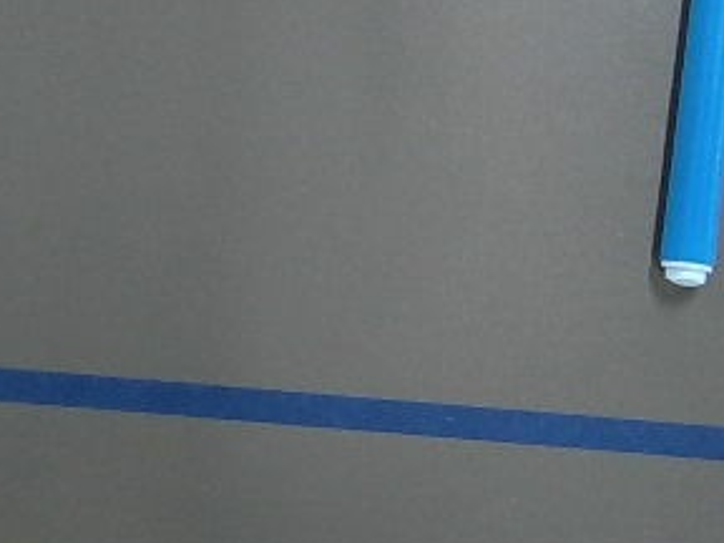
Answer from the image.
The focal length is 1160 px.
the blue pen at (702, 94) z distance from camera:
34.1 cm.
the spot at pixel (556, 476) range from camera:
35.0 cm.
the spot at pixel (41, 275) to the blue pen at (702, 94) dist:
20.6 cm.
